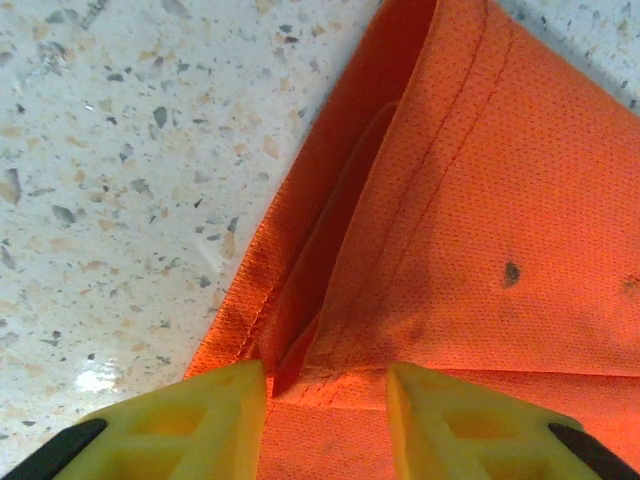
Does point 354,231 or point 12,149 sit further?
point 354,231

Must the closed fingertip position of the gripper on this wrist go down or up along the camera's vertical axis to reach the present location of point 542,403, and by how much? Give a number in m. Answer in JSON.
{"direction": "down", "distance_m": 0.021}

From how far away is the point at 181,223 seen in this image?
8.1 centimetres

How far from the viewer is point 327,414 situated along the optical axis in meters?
0.110

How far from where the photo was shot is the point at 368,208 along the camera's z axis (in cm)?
8.9

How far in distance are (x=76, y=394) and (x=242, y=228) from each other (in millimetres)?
52

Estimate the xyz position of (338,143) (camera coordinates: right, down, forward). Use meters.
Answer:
(0.004, -0.021, 0.084)

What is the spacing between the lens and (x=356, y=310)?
0.315 feet

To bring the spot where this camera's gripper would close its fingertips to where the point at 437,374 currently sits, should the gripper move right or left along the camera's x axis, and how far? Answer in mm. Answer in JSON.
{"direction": "right", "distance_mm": 23}

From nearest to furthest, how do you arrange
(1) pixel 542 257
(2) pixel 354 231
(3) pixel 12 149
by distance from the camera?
(3) pixel 12 149
(2) pixel 354 231
(1) pixel 542 257

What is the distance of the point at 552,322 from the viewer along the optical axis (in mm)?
121

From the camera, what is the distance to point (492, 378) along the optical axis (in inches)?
4.71

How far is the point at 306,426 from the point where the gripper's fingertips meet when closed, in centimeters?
2.5

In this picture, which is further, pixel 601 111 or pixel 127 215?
pixel 601 111

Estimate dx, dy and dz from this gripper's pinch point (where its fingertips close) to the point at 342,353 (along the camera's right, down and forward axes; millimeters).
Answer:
(4, -6, 5)

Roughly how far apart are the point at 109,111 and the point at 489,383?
0.123m

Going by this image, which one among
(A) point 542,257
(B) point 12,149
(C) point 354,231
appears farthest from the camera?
(A) point 542,257

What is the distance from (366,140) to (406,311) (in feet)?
0.146

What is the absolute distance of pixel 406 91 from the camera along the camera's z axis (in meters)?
0.082

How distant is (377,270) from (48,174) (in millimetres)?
71

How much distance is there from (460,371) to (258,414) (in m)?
0.062

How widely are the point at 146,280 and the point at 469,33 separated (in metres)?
0.086

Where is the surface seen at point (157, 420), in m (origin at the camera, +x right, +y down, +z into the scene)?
(-0.029, 0.032, 0.069)

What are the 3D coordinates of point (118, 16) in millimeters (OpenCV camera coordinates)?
(-34, -38, 66)

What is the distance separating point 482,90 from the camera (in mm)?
86

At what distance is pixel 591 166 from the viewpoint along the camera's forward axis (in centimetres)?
10.4
